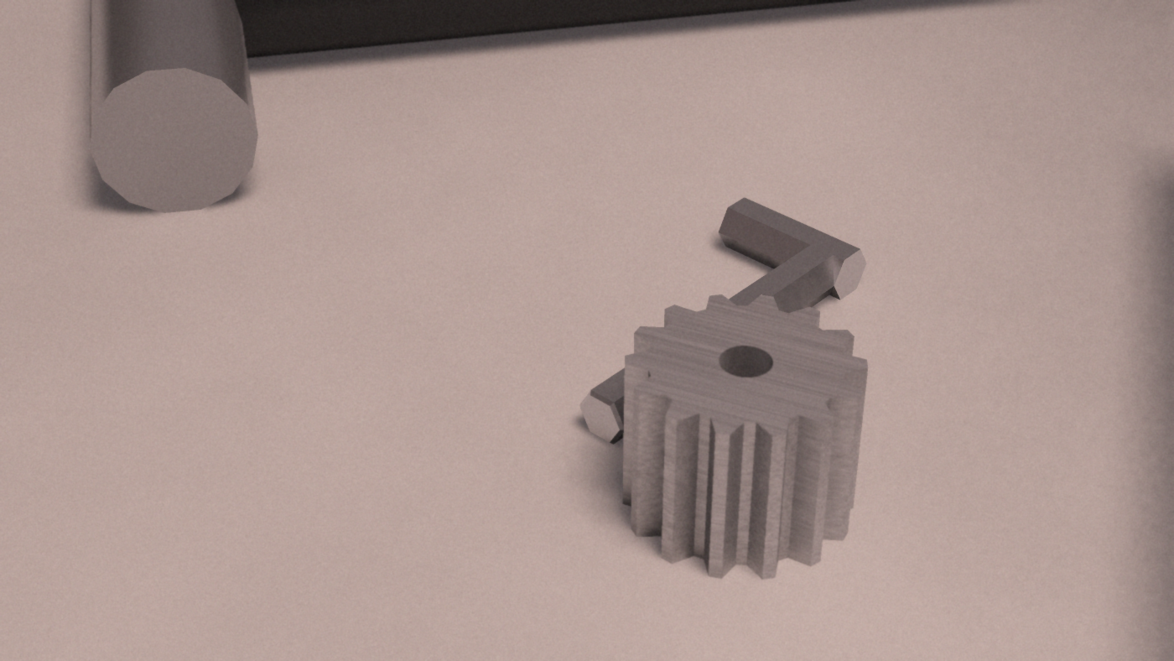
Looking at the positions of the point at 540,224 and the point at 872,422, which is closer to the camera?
the point at 872,422

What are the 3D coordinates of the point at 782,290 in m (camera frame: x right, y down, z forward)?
(0.029, -0.006, 0.284)

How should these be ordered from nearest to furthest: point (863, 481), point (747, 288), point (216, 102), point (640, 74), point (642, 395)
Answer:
point (642, 395) < point (863, 481) < point (747, 288) < point (216, 102) < point (640, 74)

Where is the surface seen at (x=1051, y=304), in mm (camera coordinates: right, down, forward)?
(72, -4, 294)

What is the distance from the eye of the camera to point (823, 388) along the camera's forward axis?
0.776 ft

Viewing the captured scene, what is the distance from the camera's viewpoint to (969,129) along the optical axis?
0.339 meters

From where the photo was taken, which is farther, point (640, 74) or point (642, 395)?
point (640, 74)

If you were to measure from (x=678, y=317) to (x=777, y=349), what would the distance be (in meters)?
0.014

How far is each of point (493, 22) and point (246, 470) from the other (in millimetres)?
127

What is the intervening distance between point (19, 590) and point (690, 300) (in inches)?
4.33

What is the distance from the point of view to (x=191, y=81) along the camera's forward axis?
0.303 metres

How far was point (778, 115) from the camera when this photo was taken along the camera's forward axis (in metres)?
0.343

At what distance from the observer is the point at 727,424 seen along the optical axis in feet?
0.757

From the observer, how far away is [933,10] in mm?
379

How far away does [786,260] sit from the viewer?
0.296 m

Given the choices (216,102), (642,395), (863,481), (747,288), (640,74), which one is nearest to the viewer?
(642,395)

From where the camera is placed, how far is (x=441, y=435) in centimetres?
26.7

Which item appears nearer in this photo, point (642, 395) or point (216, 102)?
point (642, 395)

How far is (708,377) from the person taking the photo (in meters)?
0.239

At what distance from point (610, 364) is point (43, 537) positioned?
3.32 inches

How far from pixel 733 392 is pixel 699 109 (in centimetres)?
11.9

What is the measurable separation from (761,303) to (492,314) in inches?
2.13

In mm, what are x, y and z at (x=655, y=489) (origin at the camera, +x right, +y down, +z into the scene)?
(9, 21, 244)
